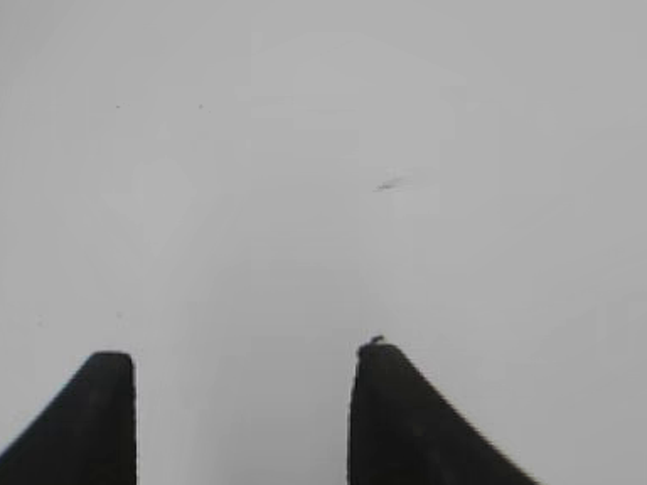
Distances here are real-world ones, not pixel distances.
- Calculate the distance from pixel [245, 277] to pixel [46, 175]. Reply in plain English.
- 10.8 centimeters
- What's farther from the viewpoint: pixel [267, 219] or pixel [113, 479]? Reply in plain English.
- My answer is pixel [267, 219].
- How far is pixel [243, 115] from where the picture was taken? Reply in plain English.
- Maybe 40.8 centimeters.
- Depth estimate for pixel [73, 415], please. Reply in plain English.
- 9.3 centimeters, roughly.
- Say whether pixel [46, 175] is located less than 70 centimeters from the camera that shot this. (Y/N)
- Y
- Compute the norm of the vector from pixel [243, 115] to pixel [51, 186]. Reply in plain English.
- It's about 9.9 centimeters.
